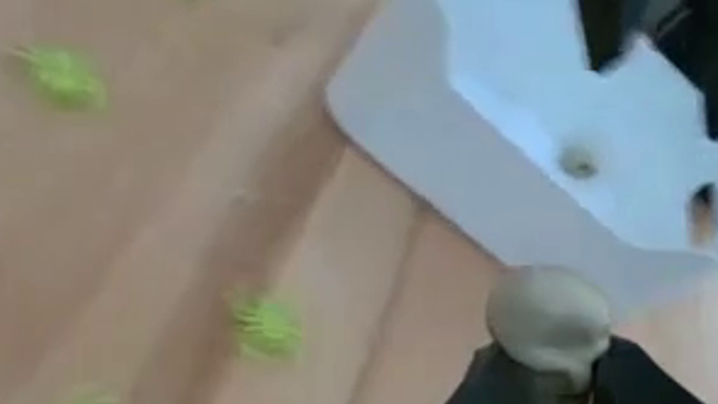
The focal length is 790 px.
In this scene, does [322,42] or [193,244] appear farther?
[322,42]

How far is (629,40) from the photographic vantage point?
0.174m

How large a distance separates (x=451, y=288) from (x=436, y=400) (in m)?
0.057

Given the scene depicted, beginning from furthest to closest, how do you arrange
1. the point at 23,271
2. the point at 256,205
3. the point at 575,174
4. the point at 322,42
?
the point at 575,174 → the point at 322,42 → the point at 256,205 → the point at 23,271

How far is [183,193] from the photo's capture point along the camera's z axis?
0.936 feet

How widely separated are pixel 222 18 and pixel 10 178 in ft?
0.439

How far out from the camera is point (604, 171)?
44.4 cm

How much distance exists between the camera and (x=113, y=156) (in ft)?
0.909

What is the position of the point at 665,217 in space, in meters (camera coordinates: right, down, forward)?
(0.164, 0.008, 0.405)

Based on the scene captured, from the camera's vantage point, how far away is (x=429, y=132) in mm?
331

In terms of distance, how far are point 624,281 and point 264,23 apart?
20.0 centimetres

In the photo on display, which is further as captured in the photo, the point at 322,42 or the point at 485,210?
the point at 322,42

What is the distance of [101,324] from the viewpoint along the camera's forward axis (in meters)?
0.239

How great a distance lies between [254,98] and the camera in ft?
1.099

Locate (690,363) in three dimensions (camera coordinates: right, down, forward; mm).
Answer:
(184, 90, 414)

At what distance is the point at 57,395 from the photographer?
8.69 inches

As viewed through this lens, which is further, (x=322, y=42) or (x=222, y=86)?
(x=322, y=42)

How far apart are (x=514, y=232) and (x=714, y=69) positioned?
16.0 centimetres

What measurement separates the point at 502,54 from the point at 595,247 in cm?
14.0

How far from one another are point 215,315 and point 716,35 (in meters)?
0.175

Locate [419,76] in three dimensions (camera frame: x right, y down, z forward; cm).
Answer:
(2.5, -5.0, 31.9)

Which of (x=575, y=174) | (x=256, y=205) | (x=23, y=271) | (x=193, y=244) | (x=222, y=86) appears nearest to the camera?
(x=23, y=271)

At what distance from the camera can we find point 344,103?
34.7 centimetres
